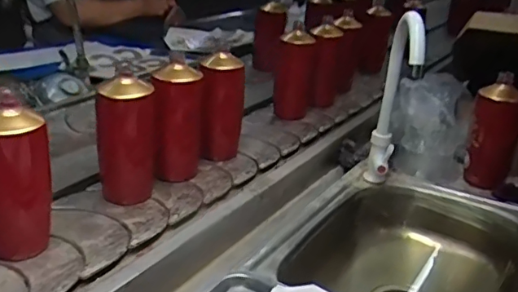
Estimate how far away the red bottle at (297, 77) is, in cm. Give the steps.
Edge pixels: (300, 22), (287, 120)
Physical size ≈ 20.5 cm
Apparent size = √((300 - 287)² + (120 - 22)²) = 99 px
Focal length ≈ 540 px
Depth = focal length × physical size / apparent size = 540 × 20.5 / 99 = 111.8 cm
